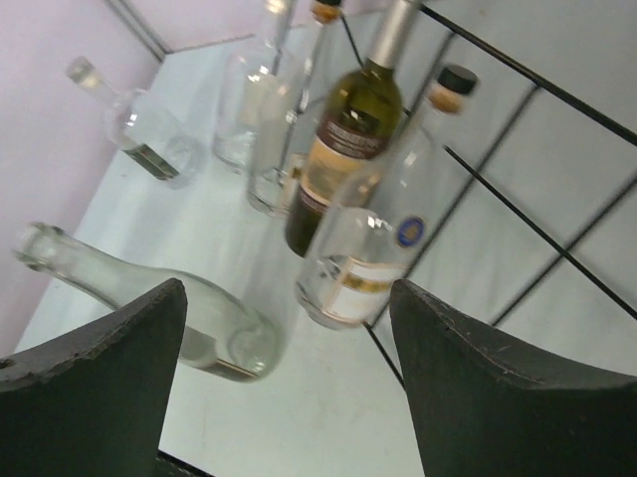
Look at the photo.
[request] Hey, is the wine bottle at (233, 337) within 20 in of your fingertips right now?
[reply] yes
